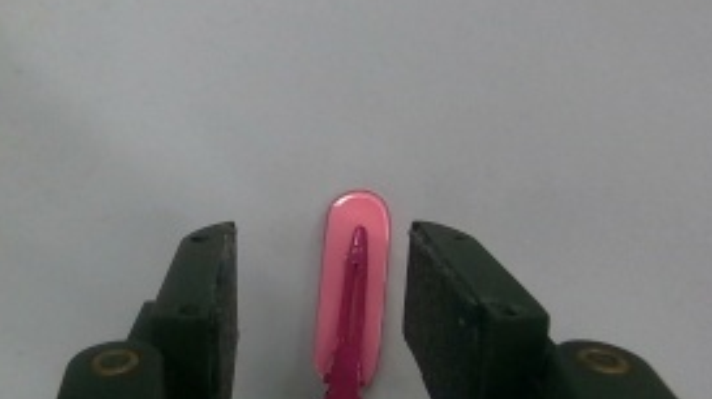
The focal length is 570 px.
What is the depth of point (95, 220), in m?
0.142
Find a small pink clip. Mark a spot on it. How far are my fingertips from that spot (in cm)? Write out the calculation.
Where the fingertips would meet: pixel (322, 283), depth: about 11.2 cm
Small pink clip: pixel (358, 225), depth: about 13.4 cm
Ahead = object depth - fingertip depth = 13.4 - 11.2 = 2.2 cm
Right of the fingertips: about 1.0 cm
Down from the fingertips: about -1.2 cm
Distance = sqrt(ahead^2 + right^2 + down^2) = sqrt(2.2^2 + 1.0^2 + (-1.2)^2) = 2.7 cm
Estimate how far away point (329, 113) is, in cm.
13.9
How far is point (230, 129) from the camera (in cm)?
14.0
